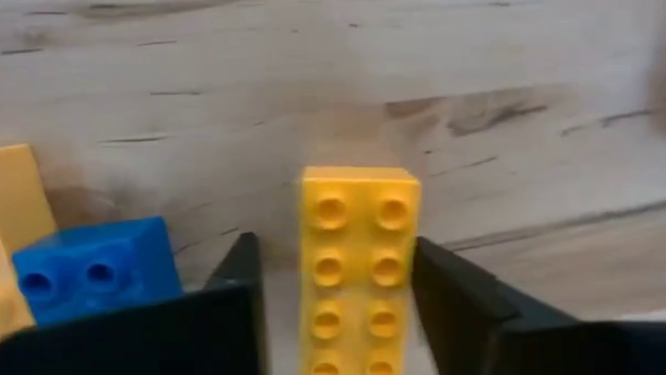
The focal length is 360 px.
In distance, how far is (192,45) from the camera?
3.87 inches

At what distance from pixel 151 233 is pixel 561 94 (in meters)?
0.131

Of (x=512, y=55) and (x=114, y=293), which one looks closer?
(x=114, y=293)

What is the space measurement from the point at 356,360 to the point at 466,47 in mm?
99

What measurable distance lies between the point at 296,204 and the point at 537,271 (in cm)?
9.0

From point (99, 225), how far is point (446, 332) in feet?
0.335

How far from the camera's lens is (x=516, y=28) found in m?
0.105

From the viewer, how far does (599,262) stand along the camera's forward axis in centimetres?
12.7

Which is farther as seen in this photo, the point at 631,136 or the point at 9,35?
the point at 631,136

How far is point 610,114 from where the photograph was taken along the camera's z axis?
4.47 inches

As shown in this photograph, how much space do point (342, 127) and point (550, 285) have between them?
0.316 feet

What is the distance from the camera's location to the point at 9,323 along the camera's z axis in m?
0.088

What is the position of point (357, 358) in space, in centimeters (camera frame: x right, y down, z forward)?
(0.7, 5.1, 10.5)

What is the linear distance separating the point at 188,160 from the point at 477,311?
8.7 cm

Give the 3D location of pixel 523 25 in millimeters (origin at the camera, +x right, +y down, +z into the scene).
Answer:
(57, -49, 105)

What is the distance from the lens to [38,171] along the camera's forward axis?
0.337 ft

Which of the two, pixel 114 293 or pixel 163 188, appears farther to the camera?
pixel 163 188

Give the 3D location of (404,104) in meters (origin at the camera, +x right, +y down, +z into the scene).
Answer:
(0.022, -0.025, 0.107)

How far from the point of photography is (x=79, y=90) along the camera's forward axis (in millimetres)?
99

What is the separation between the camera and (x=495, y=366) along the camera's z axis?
63 millimetres

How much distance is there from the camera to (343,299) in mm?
100
